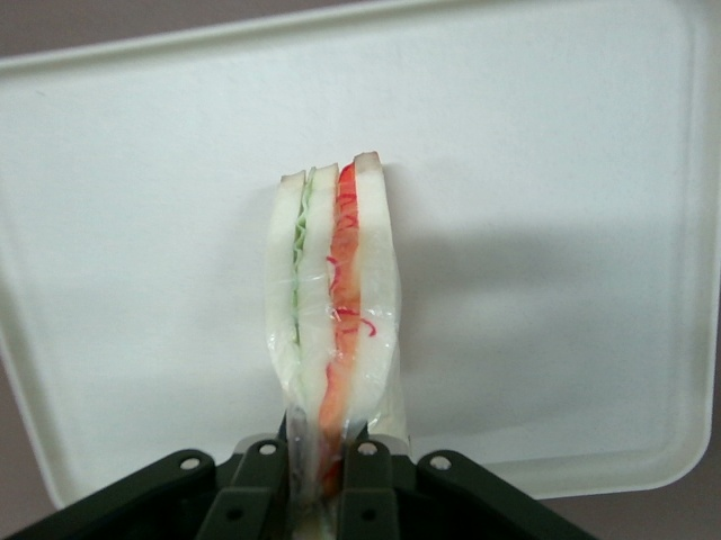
sandwich (x, y):
(x=334, y=304)
tray position in the image:
(x=563, y=225)
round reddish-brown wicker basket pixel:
not in the image
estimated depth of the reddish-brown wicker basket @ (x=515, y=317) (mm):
no reddish-brown wicker basket in view
camera depth of the surface at (x=310, y=300) (mm):
144
the surface at (x=546, y=116) camera range (mm):
209
